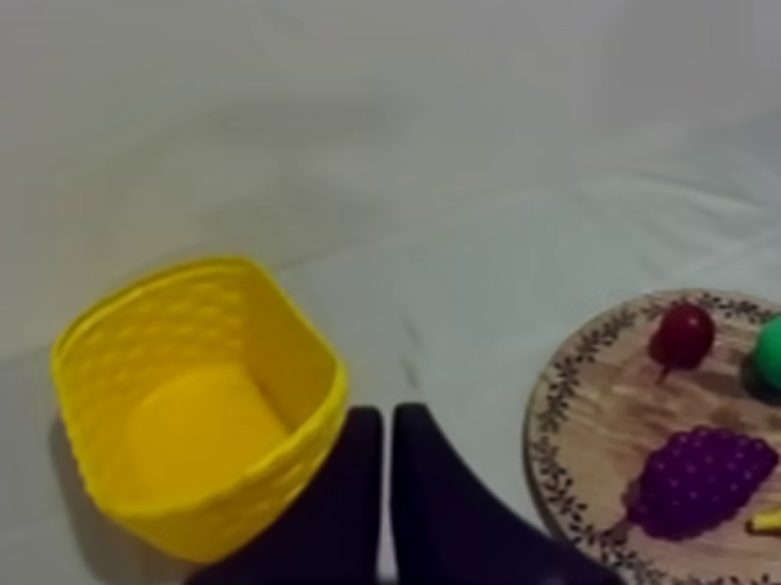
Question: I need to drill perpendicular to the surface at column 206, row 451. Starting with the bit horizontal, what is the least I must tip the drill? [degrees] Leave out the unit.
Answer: 89

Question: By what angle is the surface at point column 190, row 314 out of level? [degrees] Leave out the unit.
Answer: 83

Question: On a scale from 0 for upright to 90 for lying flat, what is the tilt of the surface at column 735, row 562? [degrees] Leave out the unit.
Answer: 77

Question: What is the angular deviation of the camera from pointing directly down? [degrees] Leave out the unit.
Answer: 49

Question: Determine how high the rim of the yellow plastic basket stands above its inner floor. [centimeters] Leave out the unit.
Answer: 11.1

